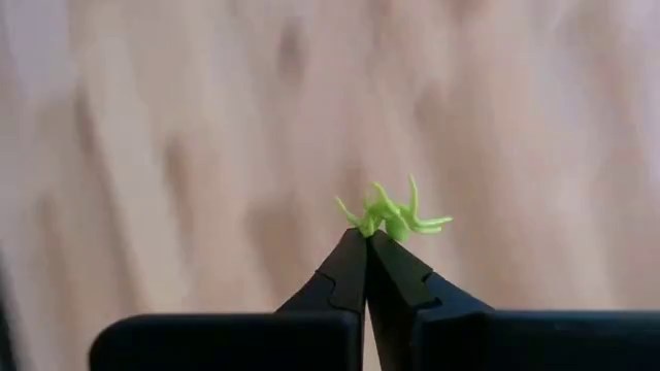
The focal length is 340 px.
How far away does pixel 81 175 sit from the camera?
0.24 m

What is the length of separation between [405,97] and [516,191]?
10.1 centimetres

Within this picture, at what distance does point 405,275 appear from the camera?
2.86 inches

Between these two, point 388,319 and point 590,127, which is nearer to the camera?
point 388,319

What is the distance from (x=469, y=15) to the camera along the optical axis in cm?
23.6

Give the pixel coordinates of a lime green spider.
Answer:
[393,218]

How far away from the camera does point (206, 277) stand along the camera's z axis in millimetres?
237

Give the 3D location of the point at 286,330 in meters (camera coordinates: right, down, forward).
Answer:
(-0.005, 0.015, 0.034)

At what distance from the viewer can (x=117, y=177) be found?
0.24 m

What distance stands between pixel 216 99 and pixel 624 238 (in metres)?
0.30

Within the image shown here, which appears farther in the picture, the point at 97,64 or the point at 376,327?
the point at 97,64

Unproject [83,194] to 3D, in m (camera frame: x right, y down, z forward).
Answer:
(-0.184, 0.006, 0.241)

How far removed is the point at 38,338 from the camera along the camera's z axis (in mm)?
239

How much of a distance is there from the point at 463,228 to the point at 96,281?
265mm

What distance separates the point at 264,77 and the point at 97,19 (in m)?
0.13

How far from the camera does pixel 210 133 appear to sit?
240mm

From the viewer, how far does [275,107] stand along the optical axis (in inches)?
9.40
